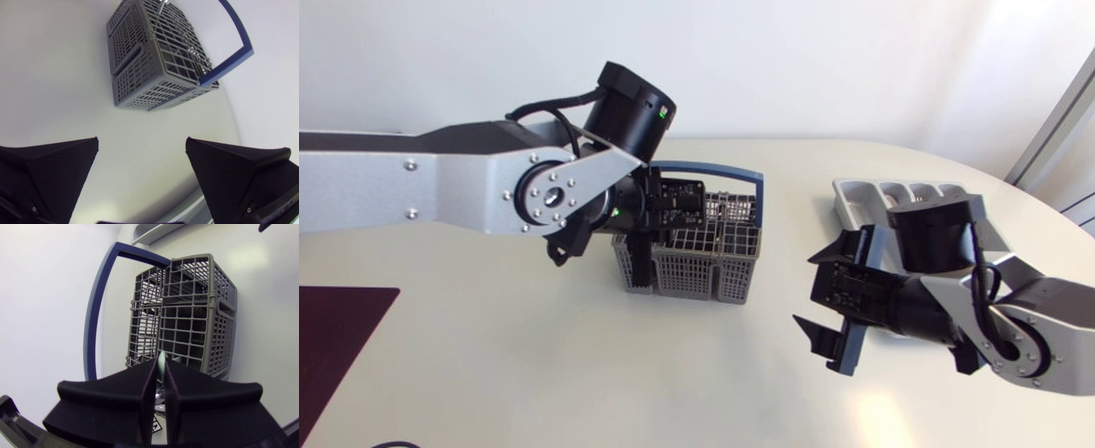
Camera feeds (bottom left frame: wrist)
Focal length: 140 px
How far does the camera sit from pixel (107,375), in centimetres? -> 58.7 cm
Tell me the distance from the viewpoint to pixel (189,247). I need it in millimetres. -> 290 mm
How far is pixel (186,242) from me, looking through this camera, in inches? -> 11.6 in
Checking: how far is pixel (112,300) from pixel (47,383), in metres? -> 0.473 m
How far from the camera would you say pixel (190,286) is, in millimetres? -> 162 mm
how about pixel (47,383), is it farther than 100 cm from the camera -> no
